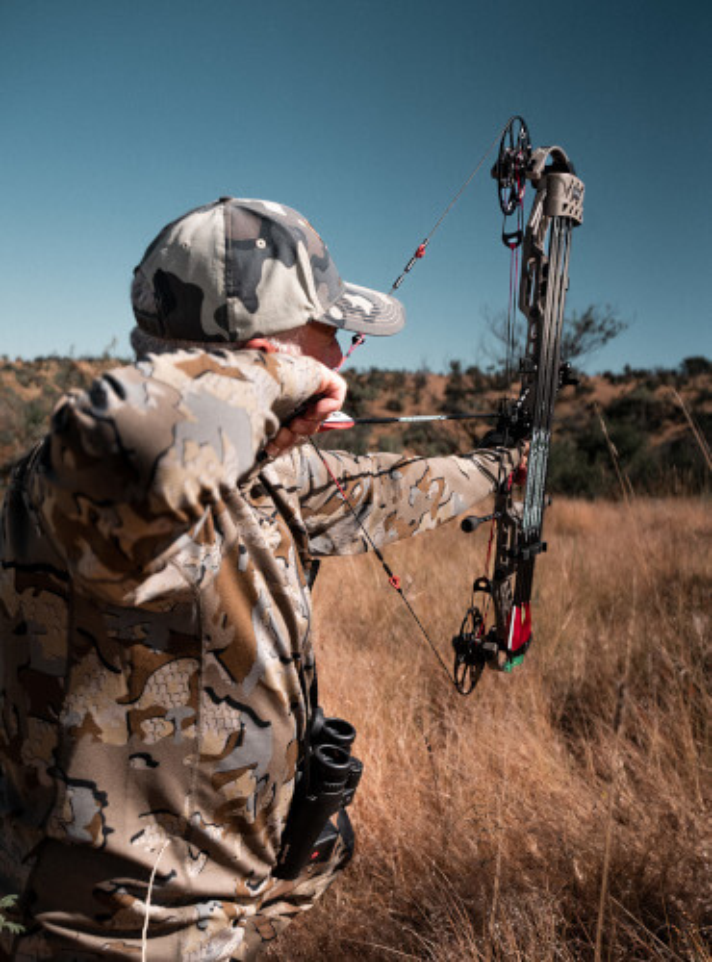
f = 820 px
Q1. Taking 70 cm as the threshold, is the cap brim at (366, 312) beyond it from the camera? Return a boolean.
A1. True

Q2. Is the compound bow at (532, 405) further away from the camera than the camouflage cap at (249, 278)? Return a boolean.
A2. True

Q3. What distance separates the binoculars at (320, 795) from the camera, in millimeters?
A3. Roughly 816 mm from the viewpoint.

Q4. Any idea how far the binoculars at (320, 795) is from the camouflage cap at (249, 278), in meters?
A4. 0.506 m

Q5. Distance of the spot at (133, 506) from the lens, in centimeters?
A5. Roughly 50.0 cm from the viewpoint.

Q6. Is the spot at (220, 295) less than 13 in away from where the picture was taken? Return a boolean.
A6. False

